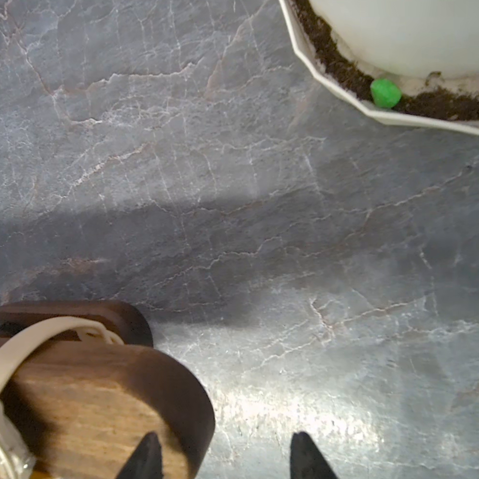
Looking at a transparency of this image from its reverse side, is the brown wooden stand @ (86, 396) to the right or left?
right
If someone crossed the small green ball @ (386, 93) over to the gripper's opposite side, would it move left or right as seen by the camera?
left
